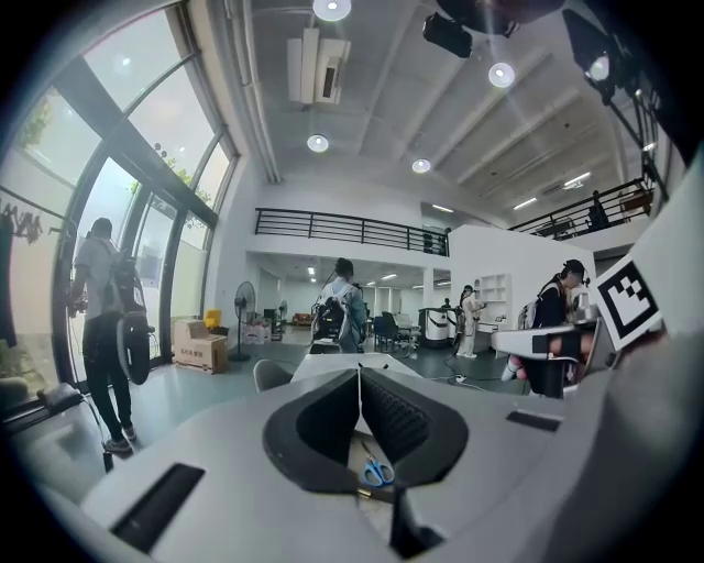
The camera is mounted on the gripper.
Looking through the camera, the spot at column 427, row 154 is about 4.3 m away.
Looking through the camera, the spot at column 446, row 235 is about 5.0 m away.
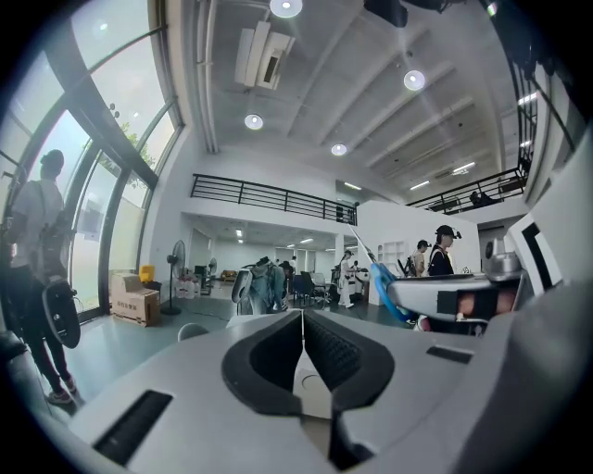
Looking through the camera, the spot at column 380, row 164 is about 5.5 m away.
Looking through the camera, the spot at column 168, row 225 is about 2.6 m away.
